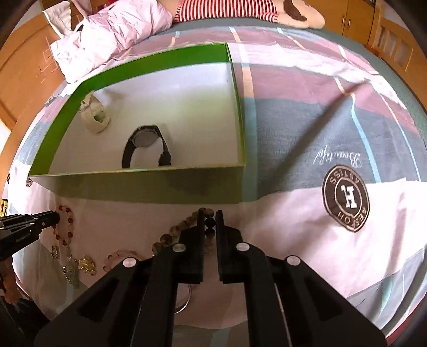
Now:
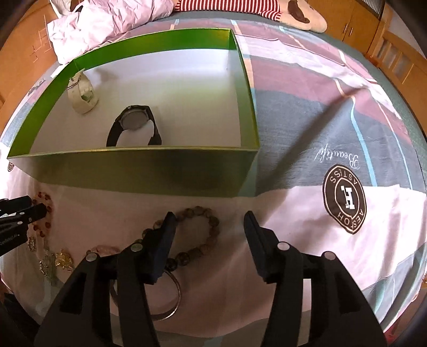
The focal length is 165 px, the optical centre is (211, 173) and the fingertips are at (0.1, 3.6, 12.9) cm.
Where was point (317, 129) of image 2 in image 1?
[316, 132]
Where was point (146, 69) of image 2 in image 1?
[152, 86]
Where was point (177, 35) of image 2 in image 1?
[178, 54]
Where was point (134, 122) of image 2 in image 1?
[145, 140]
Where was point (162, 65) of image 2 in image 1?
[166, 82]
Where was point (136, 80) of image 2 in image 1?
[143, 98]
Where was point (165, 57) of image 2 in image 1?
[168, 74]
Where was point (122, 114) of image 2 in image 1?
[134, 134]
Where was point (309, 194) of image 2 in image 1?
[309, 196]
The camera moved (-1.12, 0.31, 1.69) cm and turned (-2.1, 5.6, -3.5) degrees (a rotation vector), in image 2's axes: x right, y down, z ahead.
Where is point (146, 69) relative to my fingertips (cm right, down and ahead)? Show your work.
Same point in image 1: (152, 86)
Lens distortion: too large to triangulate
Depth by eye ≈ 20.7 cm
Right of the camera ≈ -10.2 cm
Down from the camera ≈ -16.4 cm
Offset = (right, down, depth) - fingertips = (-10.2, -16.4, 20.7) - (0.1, 3.6, 12.9) = (-10.3, -20.0, 7.8) cm
Would the fingertips close on that exact spot? no
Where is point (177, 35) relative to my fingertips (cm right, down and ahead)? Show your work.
Same point in image 1: (178, 54)
Lens distortion: too large to triangulate
Depth by eye ≈ 16.3 cm
Right of the camera ≈ -4.6 cm
Down from the camera ≈ -18.9 cm
Offset = (right, down, depth) - fingertips = (-4.6, -18.9, 16.3) - (0.1, 3.6, 12.9) = (-4.7, -22.5, 3.4) cm
Would the fingertips close on that exact spot? no
